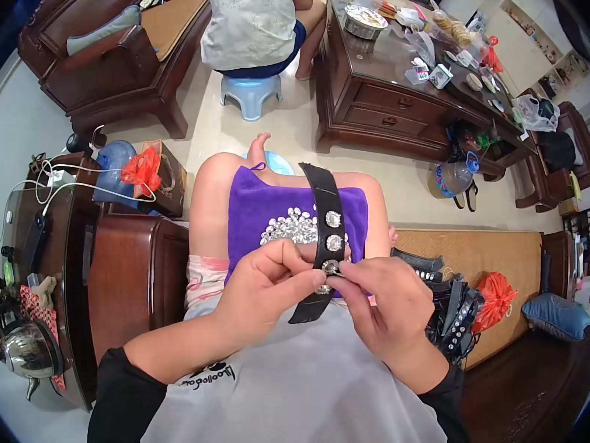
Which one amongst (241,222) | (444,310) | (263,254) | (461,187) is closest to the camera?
(263,254)

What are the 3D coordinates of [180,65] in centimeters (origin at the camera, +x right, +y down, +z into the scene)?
(-55.4, -76.4, 80.7)

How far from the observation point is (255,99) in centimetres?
98.1

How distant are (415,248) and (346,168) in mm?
602

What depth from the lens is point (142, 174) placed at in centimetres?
60.2

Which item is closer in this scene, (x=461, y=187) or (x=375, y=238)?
(x=375, y=238)

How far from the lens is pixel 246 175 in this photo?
15.98 inches

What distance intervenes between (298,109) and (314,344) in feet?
4.157

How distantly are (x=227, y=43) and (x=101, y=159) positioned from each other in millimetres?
638

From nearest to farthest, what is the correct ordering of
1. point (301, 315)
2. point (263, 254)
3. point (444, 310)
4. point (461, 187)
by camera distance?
1. point (263, 254)
2. point (301, 315)
3. point (444, 310)
4. point (461, 187)

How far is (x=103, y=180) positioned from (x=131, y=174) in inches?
5.42

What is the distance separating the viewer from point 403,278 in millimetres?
156

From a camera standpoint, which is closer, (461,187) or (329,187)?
(329,187)

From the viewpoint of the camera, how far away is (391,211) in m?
1.175

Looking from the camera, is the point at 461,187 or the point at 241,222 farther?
the point at 461,187

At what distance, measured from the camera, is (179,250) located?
1.334 ft

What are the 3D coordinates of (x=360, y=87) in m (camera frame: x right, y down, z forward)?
(0.233, -0.470, 0.677)

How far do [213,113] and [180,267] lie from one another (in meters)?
0.998

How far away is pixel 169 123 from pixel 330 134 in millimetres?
749

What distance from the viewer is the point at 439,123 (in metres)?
0.853

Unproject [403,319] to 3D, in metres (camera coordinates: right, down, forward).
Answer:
(0.082, 0.074, 0.145)

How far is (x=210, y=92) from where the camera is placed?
1103 mm

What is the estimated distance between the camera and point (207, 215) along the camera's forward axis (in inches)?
15.69
